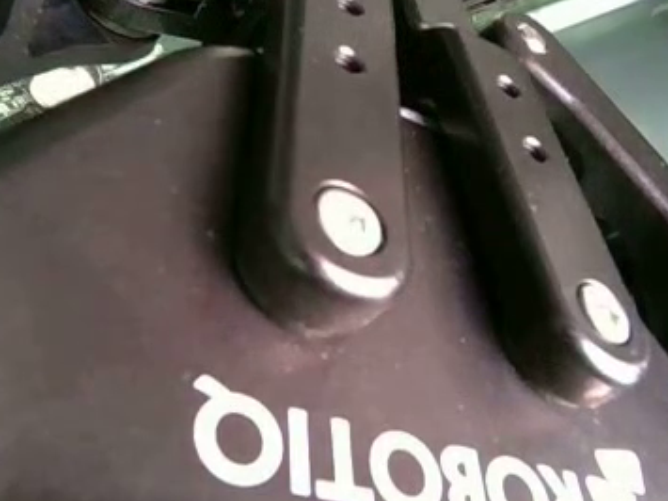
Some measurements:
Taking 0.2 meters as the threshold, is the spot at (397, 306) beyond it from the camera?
no
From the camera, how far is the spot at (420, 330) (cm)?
about 7.9 centimeters
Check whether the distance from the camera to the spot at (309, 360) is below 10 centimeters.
yes
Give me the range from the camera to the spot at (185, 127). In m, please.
about 0.079 meters
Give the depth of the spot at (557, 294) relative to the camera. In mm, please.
about 79 millimeters
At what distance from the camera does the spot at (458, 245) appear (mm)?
about 91 millimeters
